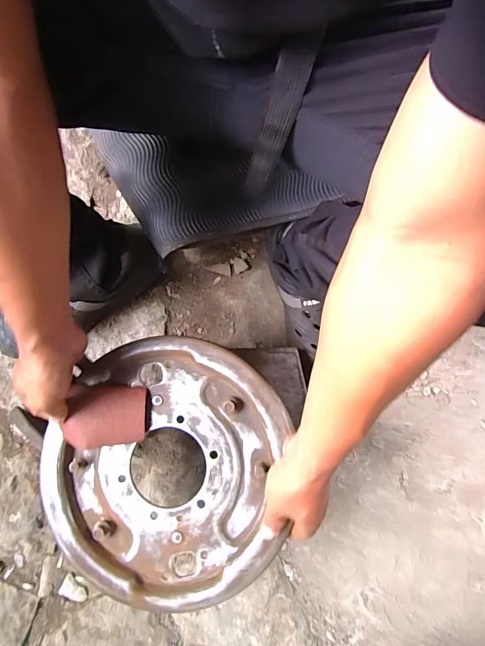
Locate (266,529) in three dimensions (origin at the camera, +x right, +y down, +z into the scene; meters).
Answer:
(0.026, 0.221, 0.387)

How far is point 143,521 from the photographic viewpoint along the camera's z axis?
41.8 cm

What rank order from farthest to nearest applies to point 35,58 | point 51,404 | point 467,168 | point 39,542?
1. point 39,542
2. point 51,404
3. point 35,58
4. point 467,168

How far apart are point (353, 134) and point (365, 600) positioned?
0.602m

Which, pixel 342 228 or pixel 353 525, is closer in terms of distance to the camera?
pixel 342 228

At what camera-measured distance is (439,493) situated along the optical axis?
55.5 centimetres

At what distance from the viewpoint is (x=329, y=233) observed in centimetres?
42.1

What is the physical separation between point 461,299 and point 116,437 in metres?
0.377

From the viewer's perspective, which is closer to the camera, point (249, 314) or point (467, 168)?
point (467, 168)

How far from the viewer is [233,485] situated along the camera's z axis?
415 mm

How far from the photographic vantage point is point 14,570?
531mm

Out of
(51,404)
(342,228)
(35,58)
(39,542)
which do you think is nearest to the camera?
(35,58)

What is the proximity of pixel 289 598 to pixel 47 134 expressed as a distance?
2.048 ft

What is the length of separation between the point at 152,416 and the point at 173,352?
8.0 centimetres

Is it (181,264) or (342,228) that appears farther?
(181,264)

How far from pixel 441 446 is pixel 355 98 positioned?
21.03 inches

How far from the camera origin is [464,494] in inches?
21.80

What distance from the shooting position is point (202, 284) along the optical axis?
601 millimetres

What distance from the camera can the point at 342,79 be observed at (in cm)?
25.3

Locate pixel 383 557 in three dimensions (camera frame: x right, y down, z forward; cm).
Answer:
(21.0, 35.0, 54.0)

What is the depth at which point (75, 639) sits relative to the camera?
0.521 m

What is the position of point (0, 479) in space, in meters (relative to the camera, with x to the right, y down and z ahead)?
(-0.361, 0.234, 0.542)

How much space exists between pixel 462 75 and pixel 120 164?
0.438 meters
